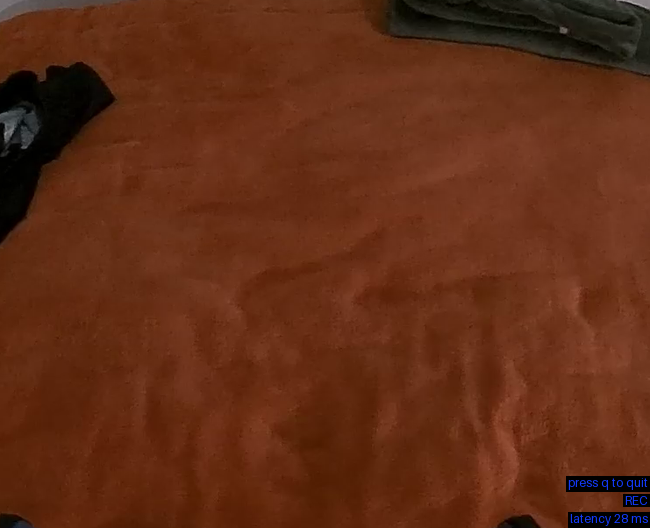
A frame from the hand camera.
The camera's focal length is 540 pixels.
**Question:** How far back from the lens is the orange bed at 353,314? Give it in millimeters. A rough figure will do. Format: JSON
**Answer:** {"answer_mm": 437}

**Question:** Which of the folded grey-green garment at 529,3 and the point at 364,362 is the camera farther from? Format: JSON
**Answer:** {"answer": "folded grey-green garment at 529,3"}

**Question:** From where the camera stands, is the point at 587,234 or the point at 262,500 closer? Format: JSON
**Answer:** {"answer": "point at 262,500"}

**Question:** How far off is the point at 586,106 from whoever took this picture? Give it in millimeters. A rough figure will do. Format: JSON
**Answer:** {"answer_mm": 632}

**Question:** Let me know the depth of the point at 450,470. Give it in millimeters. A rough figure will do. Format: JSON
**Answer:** {"answer_mm": 346}

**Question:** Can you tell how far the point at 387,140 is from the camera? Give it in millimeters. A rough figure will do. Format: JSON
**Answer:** {"answer_mm": 589}

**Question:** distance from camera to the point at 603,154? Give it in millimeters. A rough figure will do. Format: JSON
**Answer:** {"answer_mm": 572}

